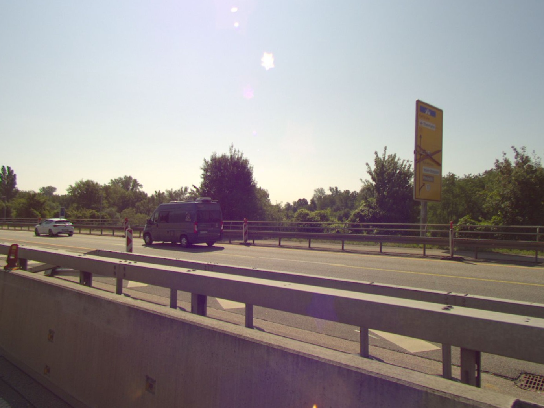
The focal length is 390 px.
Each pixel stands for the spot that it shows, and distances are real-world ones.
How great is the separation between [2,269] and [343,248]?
14138 mm

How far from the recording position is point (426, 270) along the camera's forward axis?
42.0 ft

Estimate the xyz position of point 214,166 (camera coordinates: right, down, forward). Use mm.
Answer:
(-4533, -2849, 30835)

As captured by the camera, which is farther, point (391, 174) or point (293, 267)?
point (391, 174)

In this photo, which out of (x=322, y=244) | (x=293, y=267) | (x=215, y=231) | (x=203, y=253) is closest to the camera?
(x=293, y=267)

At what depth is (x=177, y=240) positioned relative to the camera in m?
21.3

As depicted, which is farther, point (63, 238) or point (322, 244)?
point (63, 238)

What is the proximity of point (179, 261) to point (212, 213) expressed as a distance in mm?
4688

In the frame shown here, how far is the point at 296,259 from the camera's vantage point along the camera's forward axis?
16284 millimetres

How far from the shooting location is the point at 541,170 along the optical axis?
18817 mm

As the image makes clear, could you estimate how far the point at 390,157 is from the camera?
88.1ft

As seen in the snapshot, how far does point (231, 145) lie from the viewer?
31868 mm

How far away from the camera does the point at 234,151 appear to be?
32026mm

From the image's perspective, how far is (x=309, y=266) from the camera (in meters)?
13.8

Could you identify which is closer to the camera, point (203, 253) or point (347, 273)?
point (347, 273)

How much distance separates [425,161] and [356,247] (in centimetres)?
574

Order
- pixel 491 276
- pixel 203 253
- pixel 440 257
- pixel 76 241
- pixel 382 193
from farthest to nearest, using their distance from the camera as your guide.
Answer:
pixel 76 241, pixel 382 193, pixel 203 253, pixel 440 257, pixel 491 276

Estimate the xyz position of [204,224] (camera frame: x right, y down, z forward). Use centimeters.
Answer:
(-348, 102, 2005)

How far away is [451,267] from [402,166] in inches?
521

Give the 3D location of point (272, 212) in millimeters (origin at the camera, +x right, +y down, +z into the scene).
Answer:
(48, 643, 30015)

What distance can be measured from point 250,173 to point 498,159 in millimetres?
17149

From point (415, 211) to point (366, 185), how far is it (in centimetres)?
357

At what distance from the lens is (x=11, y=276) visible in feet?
35.8
